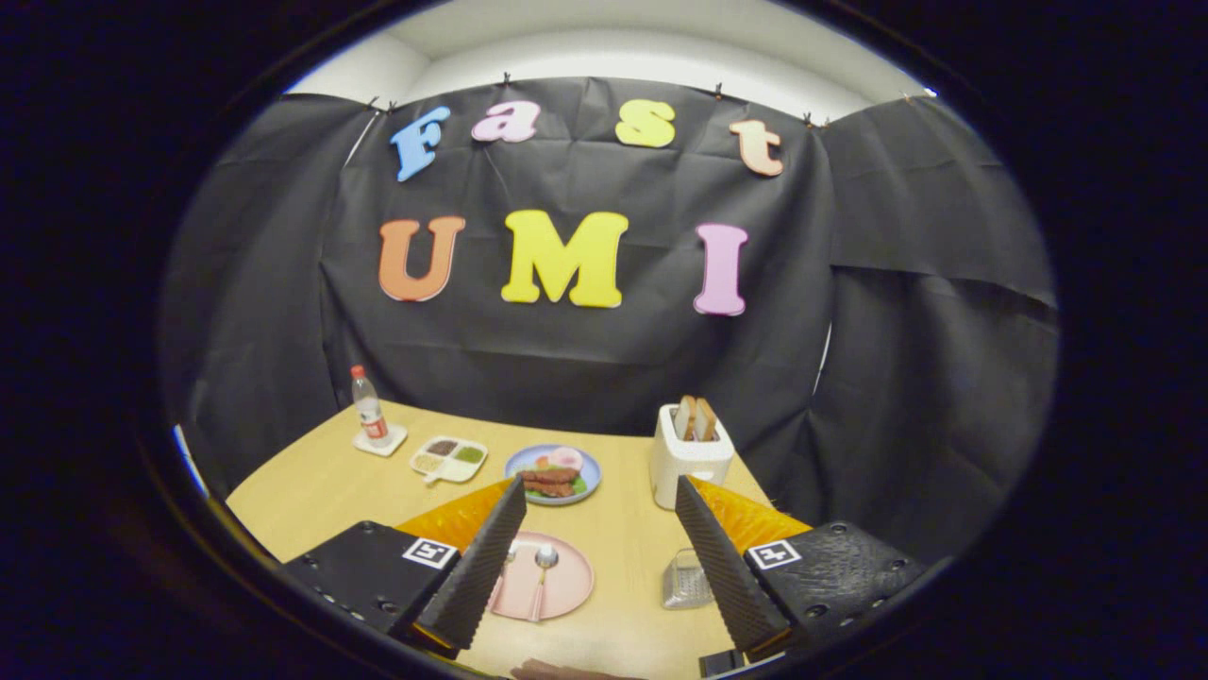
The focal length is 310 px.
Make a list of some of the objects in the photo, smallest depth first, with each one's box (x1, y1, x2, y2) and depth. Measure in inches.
white toaster: [650, 404, 734, 509]; 19.0 in
plastic bottle: [351, 365, 389, 446]; 19.5 in
bread slice: [694, 397, 717, 442]; 21.9 in
bread slice: [673, 395, 696, 441]; 22.5 in
blue plate: [504, 444, 601, 505]; 23.4 in
orange foam letter: [730, 120, 783, 177]; 30.3 in
orange foam letter: [379, 216, 465, 301]; 30.6 in
yellow foam letter: [501, 210, 629, 308]; 32.3 in

